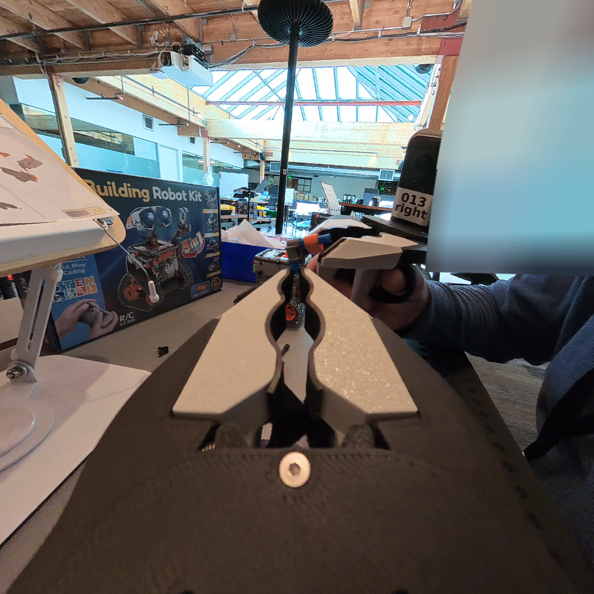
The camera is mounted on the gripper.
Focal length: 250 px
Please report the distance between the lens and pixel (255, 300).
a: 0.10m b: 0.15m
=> a
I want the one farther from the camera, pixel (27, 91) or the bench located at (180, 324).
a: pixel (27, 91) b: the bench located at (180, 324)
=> a
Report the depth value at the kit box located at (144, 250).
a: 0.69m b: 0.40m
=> b
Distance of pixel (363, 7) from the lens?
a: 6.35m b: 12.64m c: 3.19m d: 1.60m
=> c
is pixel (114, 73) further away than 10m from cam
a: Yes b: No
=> b
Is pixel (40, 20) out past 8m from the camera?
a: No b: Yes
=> a
